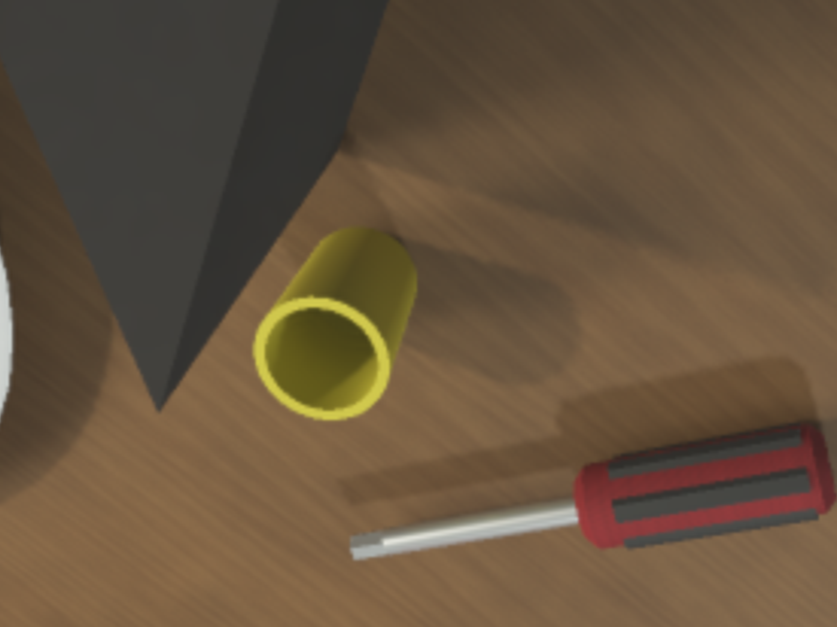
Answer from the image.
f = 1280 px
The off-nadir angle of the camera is 29 deg.
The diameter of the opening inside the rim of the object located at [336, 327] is 26 millimeters.
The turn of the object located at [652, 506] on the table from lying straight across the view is 19 deg.
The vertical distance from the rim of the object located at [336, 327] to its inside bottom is 35 millimeters.
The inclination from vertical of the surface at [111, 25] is 37 deg.
